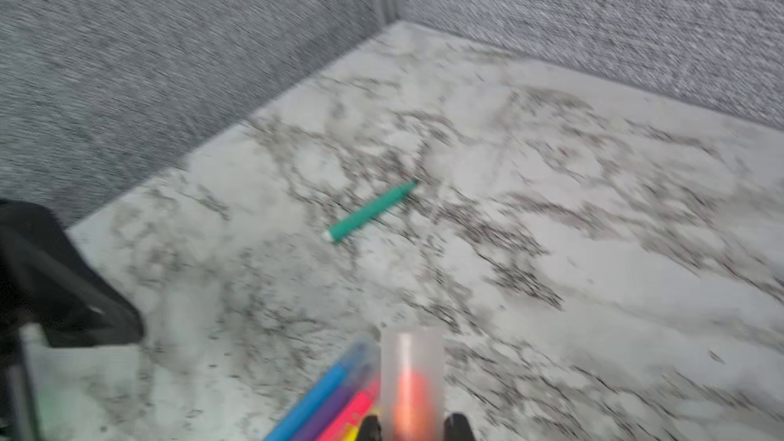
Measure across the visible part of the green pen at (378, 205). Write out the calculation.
Actual size: about 11.6 cm
Endpoints: (326, 239), (415, 182)
Apparent size = sqrt((415 - 326)^2 + (239 - 182)^2) = 106 px
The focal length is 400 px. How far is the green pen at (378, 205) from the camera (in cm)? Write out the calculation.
Depth = focal length * actual size / apparent size = 400 * 11.6 / 106 = 43.8 cm
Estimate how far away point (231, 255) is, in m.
0.450
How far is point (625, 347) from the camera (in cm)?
31.3
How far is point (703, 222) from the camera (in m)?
0.373
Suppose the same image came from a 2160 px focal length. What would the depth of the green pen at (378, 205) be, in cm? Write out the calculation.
Depth = focal length * actual size / apparent size = 2160 * 11.6 / 106 = 236.4 cm
